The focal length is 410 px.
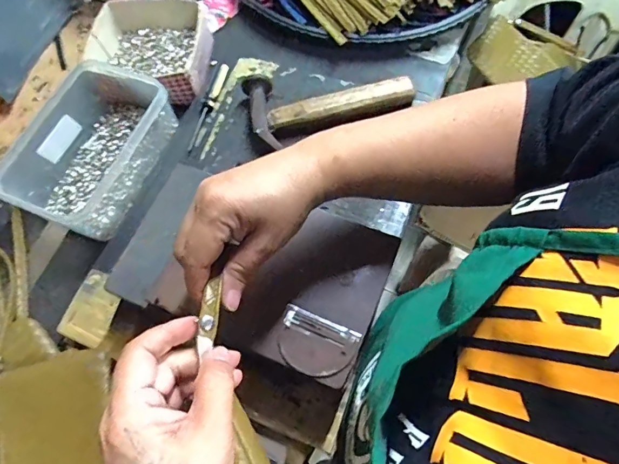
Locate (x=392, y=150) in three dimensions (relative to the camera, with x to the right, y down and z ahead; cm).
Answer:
(5.4, -5.3, 26.8)

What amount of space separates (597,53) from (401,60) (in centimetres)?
43.8

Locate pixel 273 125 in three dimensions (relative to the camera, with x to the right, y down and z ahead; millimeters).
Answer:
(-42, -124, 480)

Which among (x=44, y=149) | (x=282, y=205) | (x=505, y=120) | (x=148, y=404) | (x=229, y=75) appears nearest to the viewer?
(x=148, y=404)

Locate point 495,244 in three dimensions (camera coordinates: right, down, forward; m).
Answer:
(0.102, 0.007, 0.228)

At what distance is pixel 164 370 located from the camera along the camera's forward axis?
23.3 centimetres

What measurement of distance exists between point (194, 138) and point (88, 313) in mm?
231

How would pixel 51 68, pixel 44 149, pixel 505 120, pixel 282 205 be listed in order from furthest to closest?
pixel 51 68, pixel 44 149, pixel 505 120, pixel 282 205

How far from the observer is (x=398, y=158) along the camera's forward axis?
0.890 feet

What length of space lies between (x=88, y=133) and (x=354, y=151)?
16.55 inches

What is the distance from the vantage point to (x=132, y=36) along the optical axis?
58.6 cm

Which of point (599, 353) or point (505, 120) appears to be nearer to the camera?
point (599, 353)

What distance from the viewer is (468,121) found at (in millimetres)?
274

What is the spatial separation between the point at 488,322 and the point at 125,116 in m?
0.517

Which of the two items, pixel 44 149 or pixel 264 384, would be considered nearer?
pixel 264 384

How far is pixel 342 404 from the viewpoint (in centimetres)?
38.6

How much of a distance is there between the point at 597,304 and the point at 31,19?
78.8cm

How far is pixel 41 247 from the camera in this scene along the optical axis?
0.503 m

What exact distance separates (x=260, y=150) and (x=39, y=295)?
0.995 ft

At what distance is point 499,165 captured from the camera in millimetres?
280

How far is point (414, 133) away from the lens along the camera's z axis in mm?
273

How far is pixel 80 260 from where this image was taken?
48.7 centimetres

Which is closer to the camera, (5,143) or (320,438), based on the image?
(320,438)
